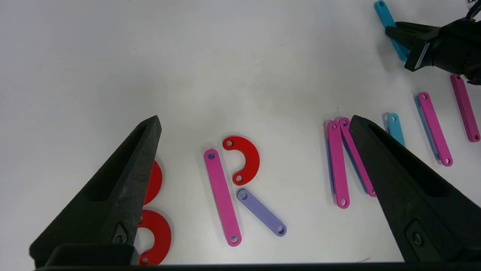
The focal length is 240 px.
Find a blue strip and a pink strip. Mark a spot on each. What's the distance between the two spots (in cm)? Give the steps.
Blue strip: at (383, 12), depth ≈ 42.3 cm
Pink strip: at (211, 154), depth ≈ 33.2 cm
Offset in the image plane ≈ 38.0 cm
Depth offset = 42.3 - 33.2 = 9.1 cm
Total distance = √(offset in the image plane² + depth offset²) = √(38.0² + 9.1²) = 39.1 cm
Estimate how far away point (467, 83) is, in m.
0.441
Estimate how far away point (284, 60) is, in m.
0.379
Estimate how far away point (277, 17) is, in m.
0.387
